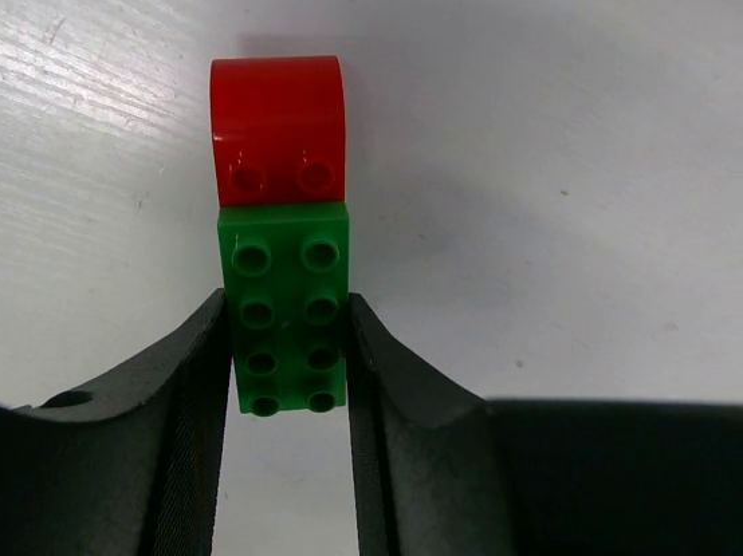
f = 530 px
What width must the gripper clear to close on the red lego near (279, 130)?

Approximately 0.030 m

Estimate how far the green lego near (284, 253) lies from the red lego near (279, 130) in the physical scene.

Approximately 0.029 m

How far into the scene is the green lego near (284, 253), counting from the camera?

Approximately 0.126 m

